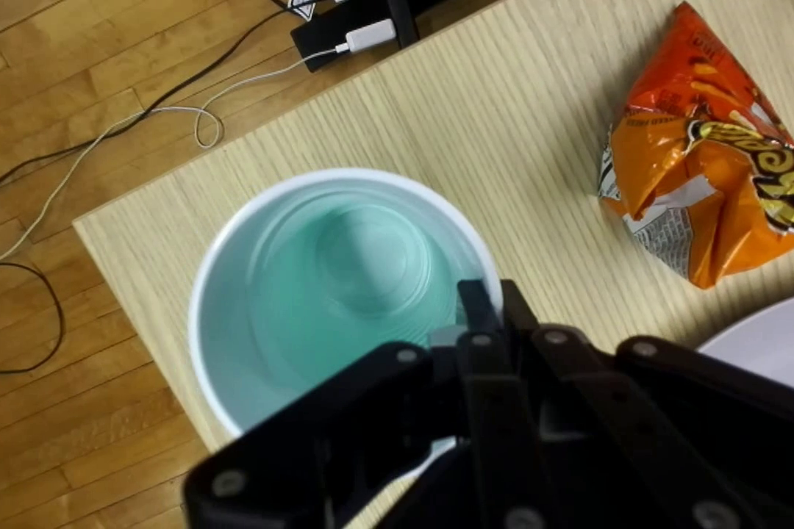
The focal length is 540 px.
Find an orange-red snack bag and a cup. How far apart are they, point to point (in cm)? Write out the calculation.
Orange-red snack bag: at (717, 168), depth ≈ 21.0 cm
Cup: at (267, 294), depth ≈ 19.3 cm
Difference in the image plane ≈ 17.8 cm
Depth difference = 21.0 − 19.3 = 1.7 cm
Total distance = √(difference in the image plane² + depth difference²) = √(17.8² + 1.7²) = 17.9 cm
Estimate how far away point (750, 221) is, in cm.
20.5
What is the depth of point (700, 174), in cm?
21.1
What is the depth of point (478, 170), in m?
0.263
